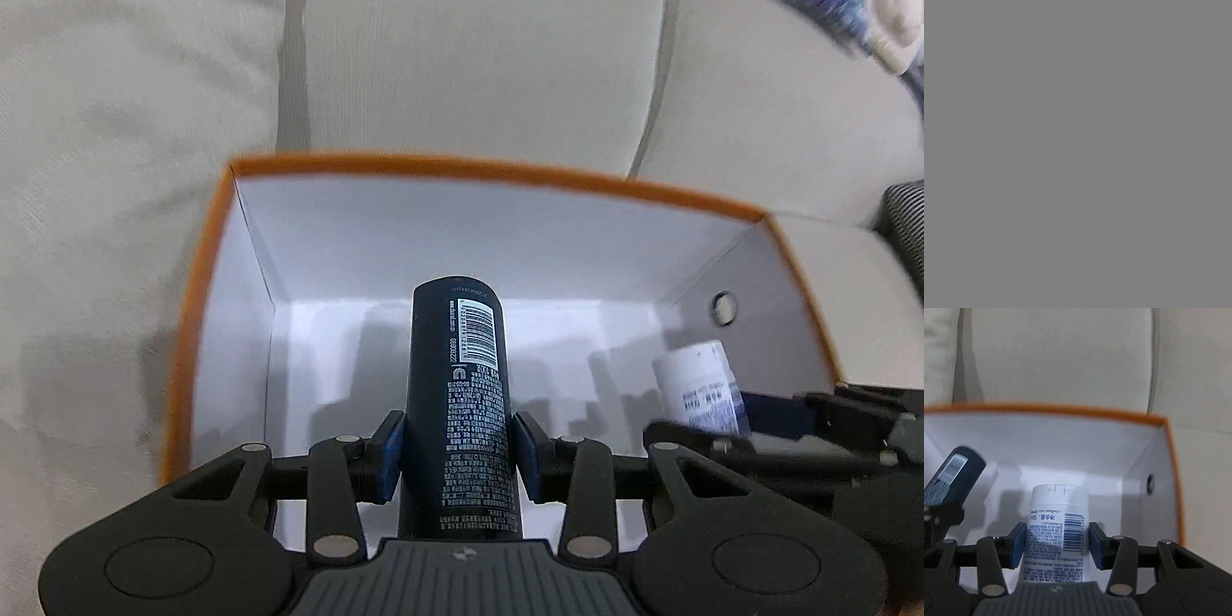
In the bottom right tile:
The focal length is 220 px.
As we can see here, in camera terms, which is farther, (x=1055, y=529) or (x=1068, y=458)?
(x=1068, y=458)

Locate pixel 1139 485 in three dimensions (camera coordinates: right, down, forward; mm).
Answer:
(76, 28, 262)

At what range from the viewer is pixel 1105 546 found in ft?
0.32

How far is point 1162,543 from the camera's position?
0.09 meters

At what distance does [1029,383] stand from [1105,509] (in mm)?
251

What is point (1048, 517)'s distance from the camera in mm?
122

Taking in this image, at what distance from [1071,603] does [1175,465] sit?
0.482 ft

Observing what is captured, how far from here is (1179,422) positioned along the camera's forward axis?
1.233 feet

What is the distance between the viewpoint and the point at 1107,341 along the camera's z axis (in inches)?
12.30

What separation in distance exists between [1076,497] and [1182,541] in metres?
0.08

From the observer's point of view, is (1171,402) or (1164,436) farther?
(1171,402)

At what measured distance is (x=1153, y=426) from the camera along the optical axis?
19.1 centimetres

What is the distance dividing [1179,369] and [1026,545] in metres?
0.36

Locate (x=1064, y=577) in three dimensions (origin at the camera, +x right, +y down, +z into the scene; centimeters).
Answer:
(-0.7, 6.2, 10.6)

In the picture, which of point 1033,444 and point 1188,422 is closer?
point 1033,444

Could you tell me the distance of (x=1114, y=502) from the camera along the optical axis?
0.27 metres

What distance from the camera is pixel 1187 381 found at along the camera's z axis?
1.086ft

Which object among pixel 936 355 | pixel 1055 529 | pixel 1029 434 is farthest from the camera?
pixel 936 355

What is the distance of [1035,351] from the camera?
1.072ft

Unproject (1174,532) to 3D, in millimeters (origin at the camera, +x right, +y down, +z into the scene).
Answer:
(75, 53, 149)

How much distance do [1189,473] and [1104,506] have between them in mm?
148

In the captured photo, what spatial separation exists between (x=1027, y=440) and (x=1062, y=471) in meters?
0.07

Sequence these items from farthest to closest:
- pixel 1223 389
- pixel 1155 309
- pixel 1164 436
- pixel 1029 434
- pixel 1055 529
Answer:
pixel 1223 389 → pixel 1155 309 → pixel 1029 434 → pixel 1164 436 → pixel 1055 529
